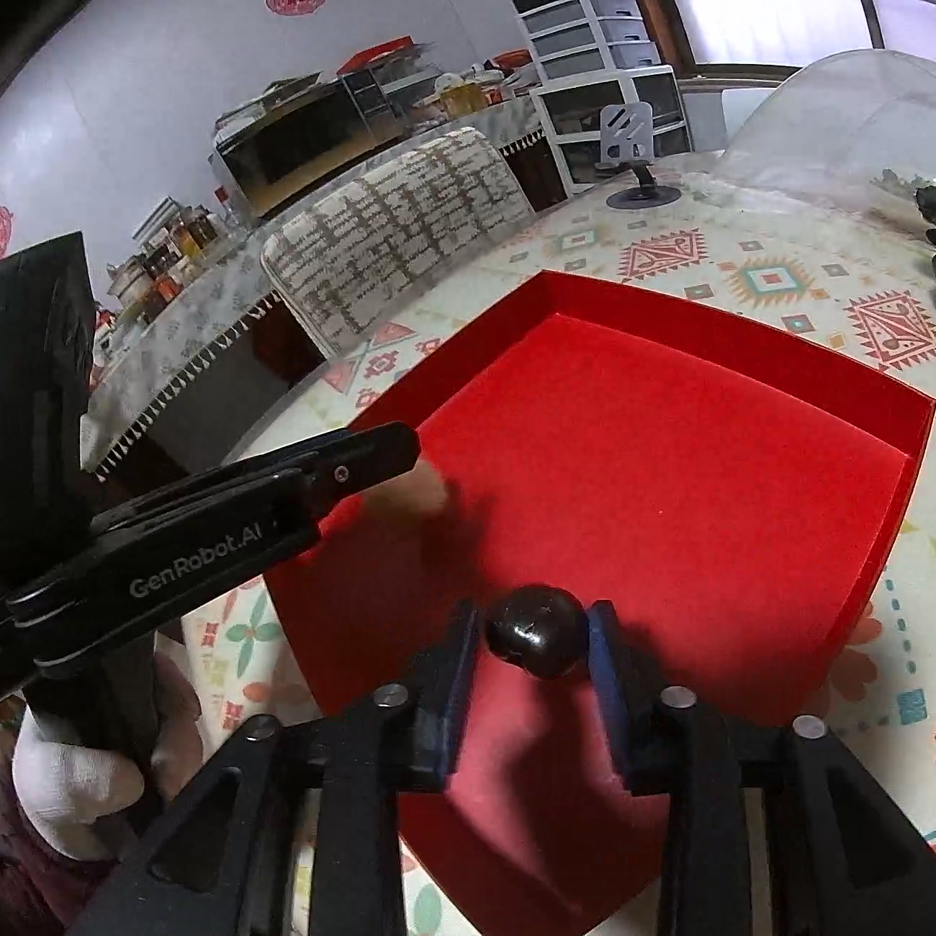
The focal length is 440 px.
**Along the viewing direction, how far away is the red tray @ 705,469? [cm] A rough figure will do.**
17 centimeters

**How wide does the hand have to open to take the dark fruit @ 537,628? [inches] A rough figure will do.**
1 inch

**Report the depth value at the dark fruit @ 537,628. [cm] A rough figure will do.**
10 centimeters

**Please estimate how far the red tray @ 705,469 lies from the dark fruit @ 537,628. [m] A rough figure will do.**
0.11 meters

